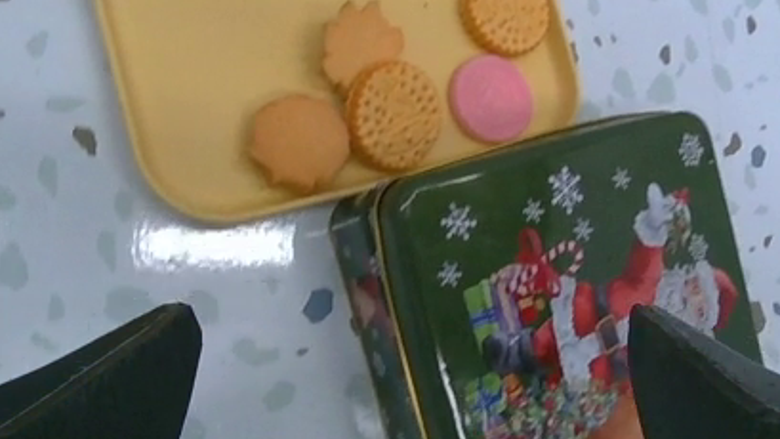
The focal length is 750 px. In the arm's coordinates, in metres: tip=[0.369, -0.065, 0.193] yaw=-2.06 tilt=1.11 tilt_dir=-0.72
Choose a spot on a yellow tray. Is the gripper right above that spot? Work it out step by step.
Yellow tray: at (210, 20)
Spot straight below the gripper: (241, 341)
Error right in the image: about -0.022 m
Error up in the image: about 0.133 m
Image right, in the arm's axes = (cos(yaw), sin(yaw)) = (cos(-2.06), sin(-2.06)) = (-0.470, -0.883)
Image up, in the arm's axes = (-sin(yaw), cos(yaw)) = (0.883, -0.470)
Move = error right * image right + error up * image up = -0.022 * (-0.470, -0.883) + 0.133 * (0.883, -0.470) = (0.128, -0.043) m
Goal = tip + move = (0.369, -0.065) + (0.128, -0.043) = (0.497, -0.108) m
Distance to move = sqrt(0.128^2 + (-0.043)^2) = 0.135 m
Lined up (within 0.02 m)? 0.135 >= 0.02, so no
